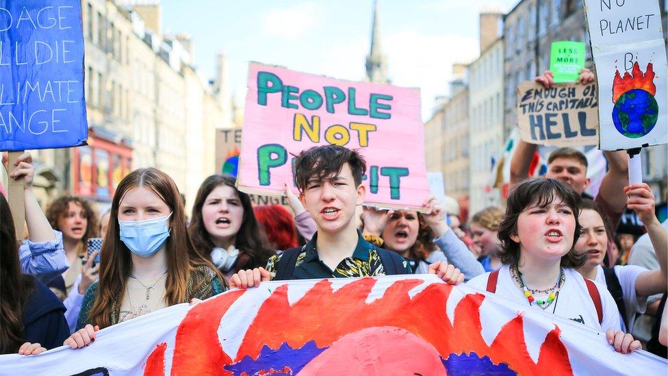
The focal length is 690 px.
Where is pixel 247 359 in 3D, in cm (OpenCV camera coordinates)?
(-38, 76, 308)

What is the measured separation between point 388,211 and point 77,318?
7.12 feet

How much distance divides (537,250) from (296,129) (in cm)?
192

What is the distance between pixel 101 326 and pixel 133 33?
123 feet

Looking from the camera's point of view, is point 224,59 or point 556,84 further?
point 224,59

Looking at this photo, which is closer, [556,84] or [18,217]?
[18,217]

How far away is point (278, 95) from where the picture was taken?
15.1 feet

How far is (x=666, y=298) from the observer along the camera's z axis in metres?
3.36

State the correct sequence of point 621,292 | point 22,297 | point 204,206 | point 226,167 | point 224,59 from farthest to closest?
point 224,59
point 226,167
point 204,206
point 621,292
point 22,297

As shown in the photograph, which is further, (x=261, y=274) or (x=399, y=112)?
(x=399, y=112)

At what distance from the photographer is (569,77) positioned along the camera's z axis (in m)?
5.09

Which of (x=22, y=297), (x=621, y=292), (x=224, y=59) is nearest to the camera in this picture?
(x=22, y=297)

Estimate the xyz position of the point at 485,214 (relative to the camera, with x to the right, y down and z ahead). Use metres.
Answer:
(1.44, 0.25, 6.59)

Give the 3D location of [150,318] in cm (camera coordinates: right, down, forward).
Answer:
(-82, 59, 313)

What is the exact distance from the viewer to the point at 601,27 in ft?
11.8

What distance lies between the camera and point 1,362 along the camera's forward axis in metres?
2.92

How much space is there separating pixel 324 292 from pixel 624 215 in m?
4.87

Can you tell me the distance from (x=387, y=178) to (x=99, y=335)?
2.10m

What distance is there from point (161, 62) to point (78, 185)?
15.8m

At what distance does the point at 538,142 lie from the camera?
507 centimetres

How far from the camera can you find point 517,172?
16.6 feet

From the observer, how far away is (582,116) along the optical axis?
4988 mm

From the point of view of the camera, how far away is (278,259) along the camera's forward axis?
11.2 feet
